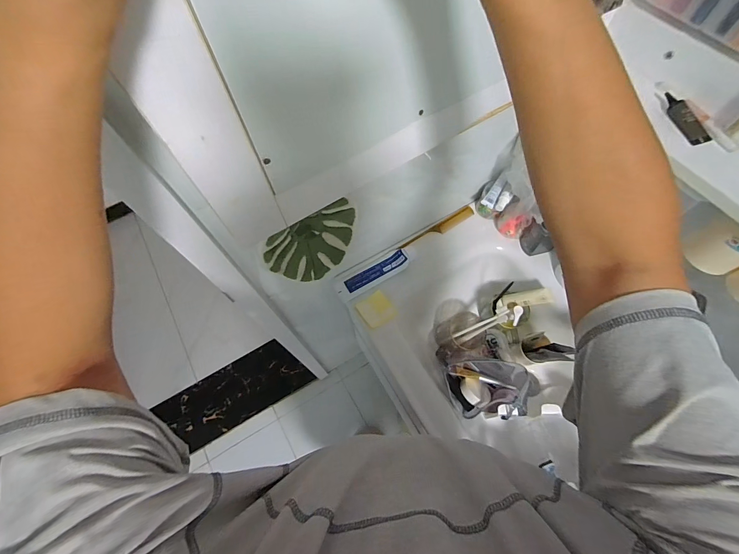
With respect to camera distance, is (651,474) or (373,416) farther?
(373,416)

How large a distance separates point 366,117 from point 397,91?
0.04 meters

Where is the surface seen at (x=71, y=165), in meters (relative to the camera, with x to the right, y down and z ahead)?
(-0.151, -0.057, 0.170)

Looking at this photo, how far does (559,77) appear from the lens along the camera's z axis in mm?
179

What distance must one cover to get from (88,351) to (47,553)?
10.4cm

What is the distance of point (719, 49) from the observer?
1.289 feet

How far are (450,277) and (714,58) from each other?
1.759 feet

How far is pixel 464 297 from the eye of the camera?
2.716 feet

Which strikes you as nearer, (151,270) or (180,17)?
(180,17)

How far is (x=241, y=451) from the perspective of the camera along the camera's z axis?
1392mm

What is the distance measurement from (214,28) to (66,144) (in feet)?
0.38

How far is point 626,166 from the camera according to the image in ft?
0.63

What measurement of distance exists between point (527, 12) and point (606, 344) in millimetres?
192

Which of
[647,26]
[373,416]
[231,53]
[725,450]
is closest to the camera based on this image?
[725,450]

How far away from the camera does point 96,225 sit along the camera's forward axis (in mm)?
196

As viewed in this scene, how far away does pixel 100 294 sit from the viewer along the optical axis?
21.6cm

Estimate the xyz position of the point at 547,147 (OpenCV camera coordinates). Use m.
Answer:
(0.109, -0.080, 0.207)

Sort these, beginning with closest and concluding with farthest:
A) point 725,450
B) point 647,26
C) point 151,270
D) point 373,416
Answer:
point 725,450 < point 647,26 < point 373,416 < point 151,270

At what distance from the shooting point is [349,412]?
4.680 feet

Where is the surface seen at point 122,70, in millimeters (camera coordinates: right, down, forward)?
(-146, -123, 199)

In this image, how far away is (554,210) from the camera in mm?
230

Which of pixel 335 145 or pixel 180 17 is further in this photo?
pixel 335 145

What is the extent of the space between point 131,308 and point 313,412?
0.92 meters
